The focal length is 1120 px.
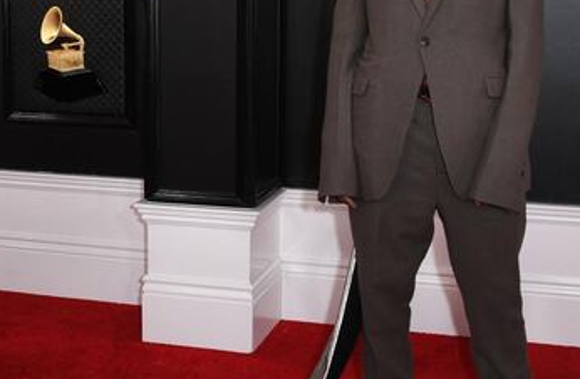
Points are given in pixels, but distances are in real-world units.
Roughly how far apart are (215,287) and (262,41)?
0.80 m

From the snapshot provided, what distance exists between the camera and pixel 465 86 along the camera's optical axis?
8.00ft

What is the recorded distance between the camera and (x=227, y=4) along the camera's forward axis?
348 centimetres

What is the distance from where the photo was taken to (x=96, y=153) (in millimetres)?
4034

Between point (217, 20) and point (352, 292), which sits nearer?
point (352, 292)

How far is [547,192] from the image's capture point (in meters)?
3.70

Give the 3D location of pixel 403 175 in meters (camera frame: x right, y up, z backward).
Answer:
(0.25, 0.03, -2.54)

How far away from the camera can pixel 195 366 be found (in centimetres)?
341

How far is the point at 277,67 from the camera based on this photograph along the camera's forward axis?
3.76 meters

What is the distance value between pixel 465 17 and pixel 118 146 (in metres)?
1.87

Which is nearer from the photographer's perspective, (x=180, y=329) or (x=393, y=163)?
(x=393, y=163)

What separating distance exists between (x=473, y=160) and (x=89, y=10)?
1.94 m

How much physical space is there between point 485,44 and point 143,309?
162 cm

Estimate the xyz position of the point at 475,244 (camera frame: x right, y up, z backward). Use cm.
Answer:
(41, -12, -252)

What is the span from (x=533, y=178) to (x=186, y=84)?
117 cm

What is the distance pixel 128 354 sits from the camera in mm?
3501

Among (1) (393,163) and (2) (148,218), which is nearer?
(1) (393,163)

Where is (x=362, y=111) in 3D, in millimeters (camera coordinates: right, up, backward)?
(163, 176, -2532)

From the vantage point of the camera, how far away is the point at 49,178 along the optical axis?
13.3ft

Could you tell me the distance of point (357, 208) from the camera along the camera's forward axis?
8.55ft

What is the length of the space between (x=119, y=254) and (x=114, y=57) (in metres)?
0.71
